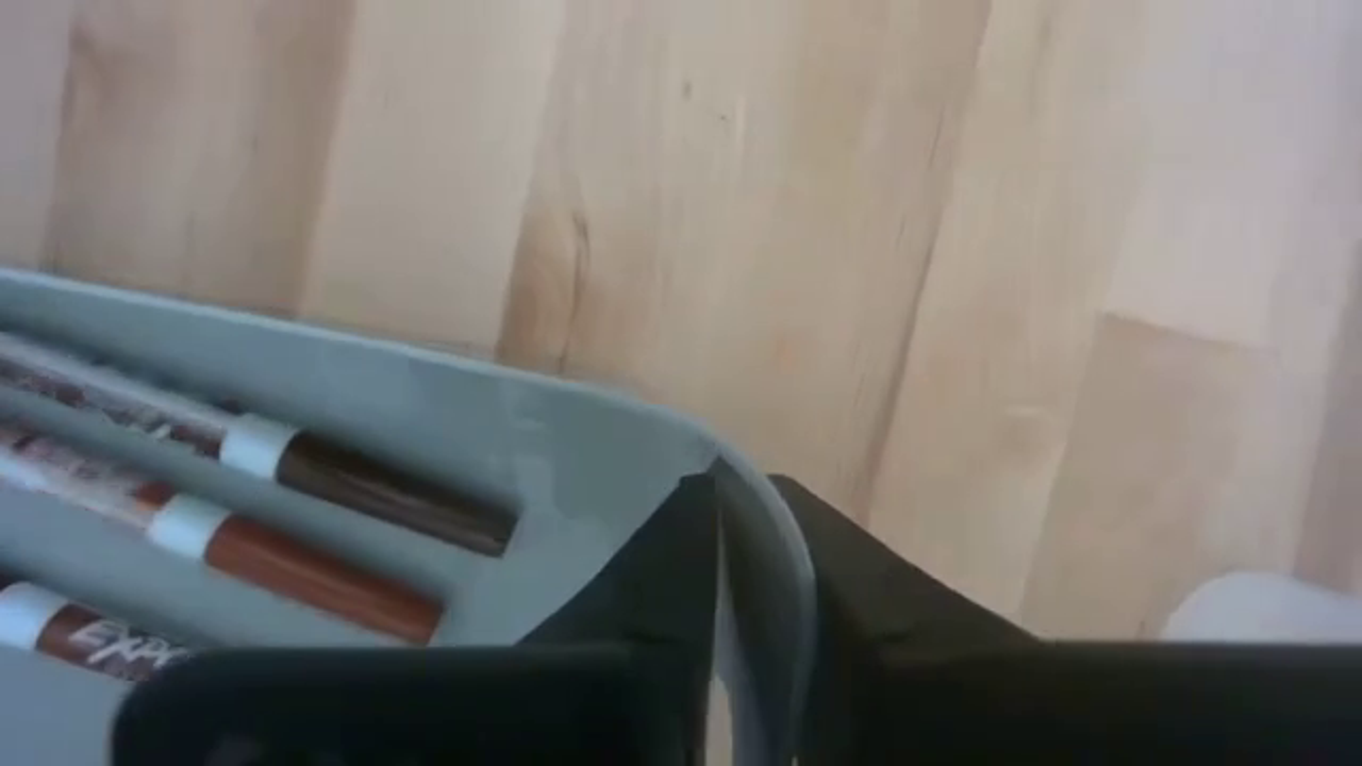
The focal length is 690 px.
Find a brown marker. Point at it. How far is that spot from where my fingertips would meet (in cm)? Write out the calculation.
Where the fingertips would meet: pixel (742, 505), depth ~ 10.9 cm
Brown marker: pixel (286, 456), depth ~ 14.1 cm
Ahead = object depth - fingertip depth = 14.1 - 10.9 = 3.2 cm
Right of the fingertips ~ -9.1 cm
Down from the fingertips ~ -0.4 cm
Straight-line distance = sqrt(ahead**2 + right**2 + down**2) = sqrt(3.2**2 + (-9.1)**2 + (-0.4)**2) = 9.7 cm
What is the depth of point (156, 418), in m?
0.140
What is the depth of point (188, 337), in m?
0.143
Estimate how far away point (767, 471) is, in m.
0.164
